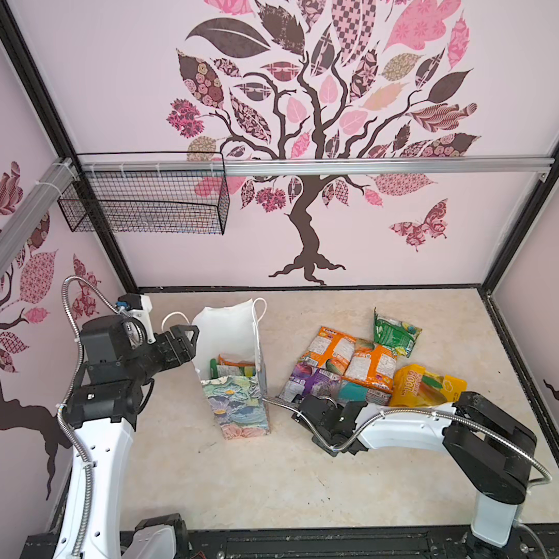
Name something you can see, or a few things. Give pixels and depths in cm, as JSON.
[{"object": "black wire basket", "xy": [197, 204], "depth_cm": 83.0}, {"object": "green snack bag", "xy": [401, 337], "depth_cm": 105.7}]
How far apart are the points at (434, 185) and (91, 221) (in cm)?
93.8
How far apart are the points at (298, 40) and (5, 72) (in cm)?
57.8
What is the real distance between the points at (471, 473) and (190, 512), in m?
0.599
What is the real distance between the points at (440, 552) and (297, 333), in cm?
63.0
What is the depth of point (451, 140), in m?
0.918
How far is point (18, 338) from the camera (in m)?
0.757
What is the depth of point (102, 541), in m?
0.401
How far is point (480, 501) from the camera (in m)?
0.577
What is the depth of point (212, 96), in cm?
82.8
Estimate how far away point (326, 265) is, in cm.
122.3
